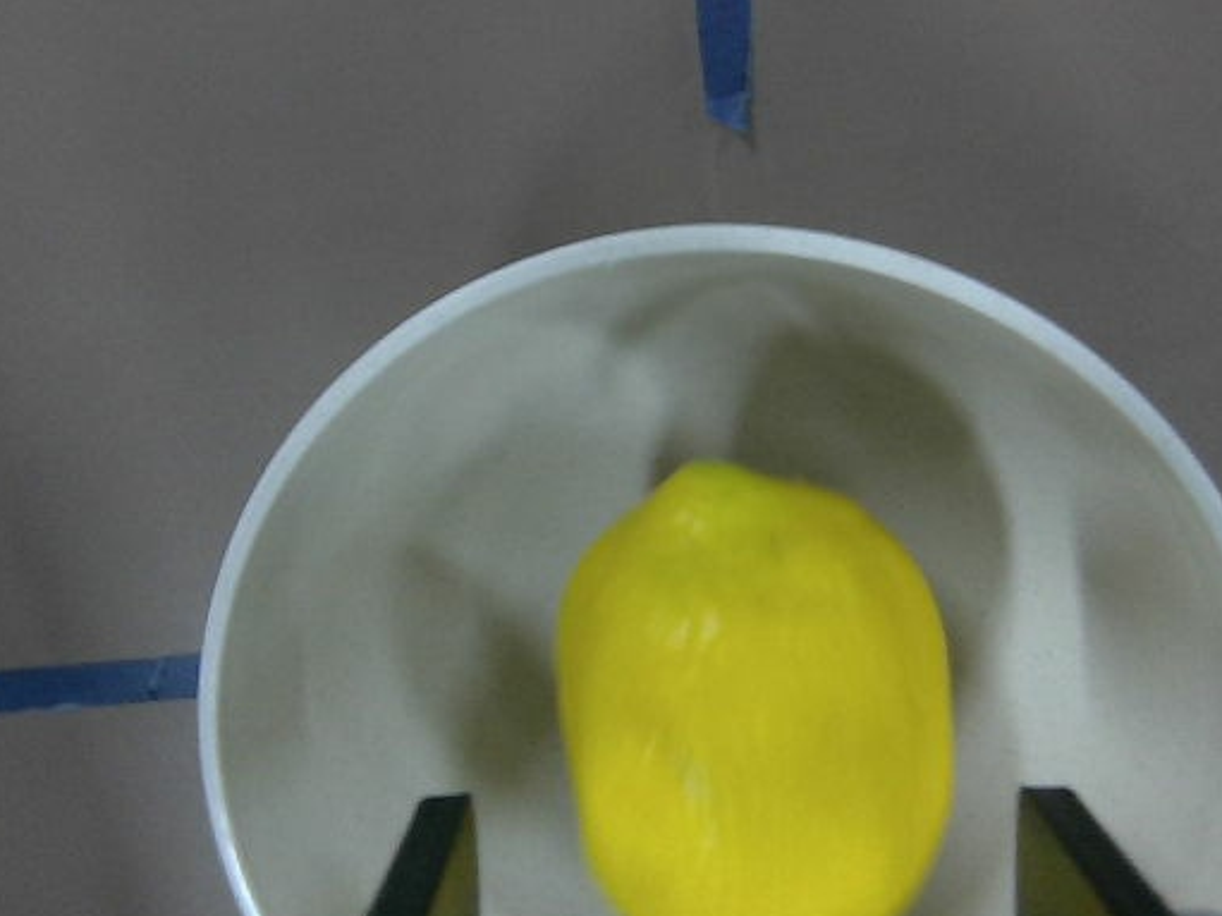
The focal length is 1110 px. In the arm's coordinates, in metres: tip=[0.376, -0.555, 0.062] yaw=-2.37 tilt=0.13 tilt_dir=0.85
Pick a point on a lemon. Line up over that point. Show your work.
Lemon: at (756, 723)
Spot straight below the gripper: (744, 811)
Offset right in the picture ≈ 0.001 m
Offset up in the picture ≈ 0.014 m
Picture right, in the arm's axes = (cos(yaw), sin(yaw)) = (cos(-2.37), sin(-2.37)) = (-0.717, -0.697)
Picture up, in the arm's axes = (-sin(yaw), cos(yaw)) = (0.697, -0.717)
Move = offset right × picture right + offset up × picture up = 0.001 × (-0.717, -0.697) + 0.014 × (0.697, -0.717) = (0.009, -0.011) m
Target = tip + move = (0.376, -0.555) + (0.009, -0.011) = (0.385, -0.566) m
Length of the move = √(0.009² + (-0.011)²) = 0.014 m
Lined up to begin with (within 0.02 m)? 0.014 < 0.02, so yes
